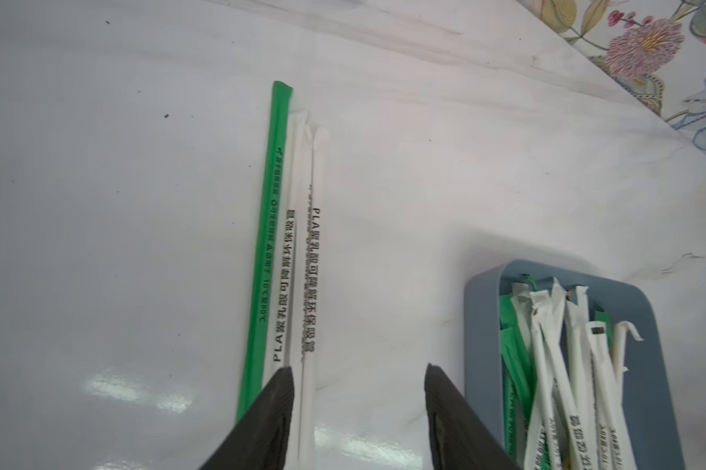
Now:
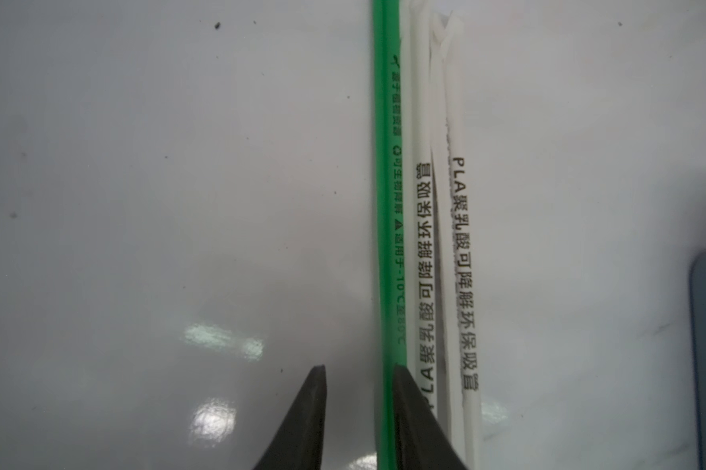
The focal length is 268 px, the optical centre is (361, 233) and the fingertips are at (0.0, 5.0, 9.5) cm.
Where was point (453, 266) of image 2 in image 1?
[304, 273]
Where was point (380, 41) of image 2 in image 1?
[271, 137]
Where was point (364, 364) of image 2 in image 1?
[236, 333]
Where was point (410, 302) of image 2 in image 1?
[272, 294]
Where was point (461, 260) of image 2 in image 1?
[311, 269]
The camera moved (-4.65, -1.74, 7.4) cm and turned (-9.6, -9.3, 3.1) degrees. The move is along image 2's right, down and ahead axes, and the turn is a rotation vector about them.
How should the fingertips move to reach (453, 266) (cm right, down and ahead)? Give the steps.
Match in image 1: (304, 273)
Lens distortion: small
Without the rotation = (304, 273) rotated by (9.6, 9.3, -3.1) degrees = (350, 229)
Parallax in x = 350 - 453 = -103 px
Pixels from centre = 350 - 361 = -11 px
Depth = (focal length · move right - pixels from centre · move ahead) / parallax = (268 · (-4.65) - (-11) · 7.4) / (-103) = (-1246.2 - (-81.4)) / (-103) = -1164.8 / (-103) = 11.3 cm
Right of the camera = (x - centre x) · depth / focal length = (453 - 361) · 11.3 / 268 = 3.9 cm
Down from the camera = (y - centre y) · depth / focal length = (266 - 233) · 11.3 / 268 = 1.4 cm
From the fingertips = (right, down, depth) - fingertips = (3.9, 1.4, 11.3) - (0.0, 5.0, 9.5) = (3.9, -3.6, 1.8) cm
Between the fingers? no
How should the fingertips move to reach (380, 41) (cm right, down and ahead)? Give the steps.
Match in image 1: (271, 137)
Lens distortion: small
Without the rotation = (271, 137) rotated by (9.6, 9.3, -3.1) degrees = (306, 92)
Parallax in x = 306 - 380 = -74 px
Pixels from centre = 306 - 361 = -55 px
Depth = (focal length · move right - pixels from centre · move ahead) / parallax = (268 · (-4.65) - (-55) · 7.4) / (-74) = (-1246.2 - (-407)) / (-74) = -839.2 / (-74) = 11.3 cm
Right of the camera ≈ 0.8 cm
Down from the camera ≈ -7.6 cm
From the fingertips = (right, down, depth) - fingertips = (0.8, -7.6, 11.3) - (0.0, 5.0, 9.5) = (0.8, -12.6, 1.8) cm
Between the fingers? no
